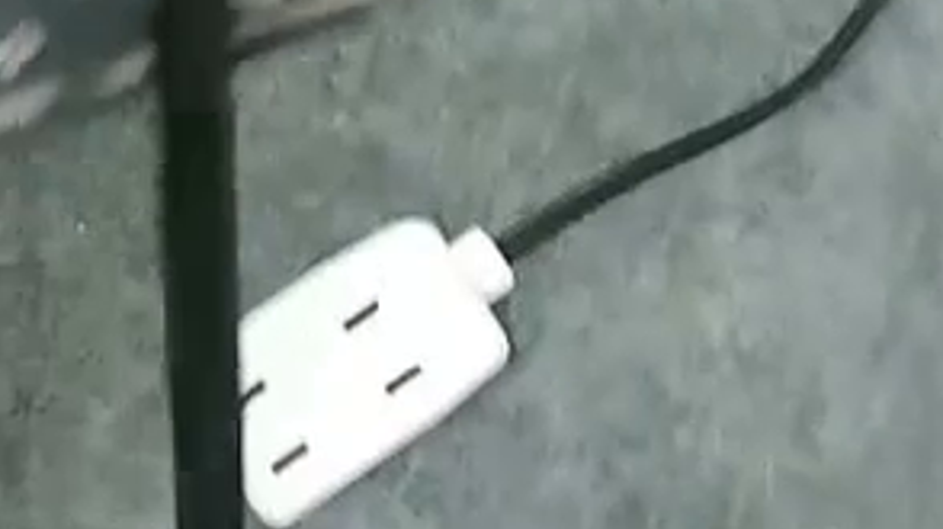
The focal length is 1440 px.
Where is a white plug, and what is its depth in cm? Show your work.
Location: (364, 354)
Endpoints: (305, 277), (417, 438)
Span in the image = sqrt((417 - 305)**2 + (438 - 277)**2) = 196 px
Physical span ~ 3.2 cm
Distance = focal length * physical span / span in the image = 1440 * 3.2 / 196 = 23.5 cm
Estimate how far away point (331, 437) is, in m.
0.235
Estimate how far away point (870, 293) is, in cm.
26.1
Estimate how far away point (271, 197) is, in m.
0.252
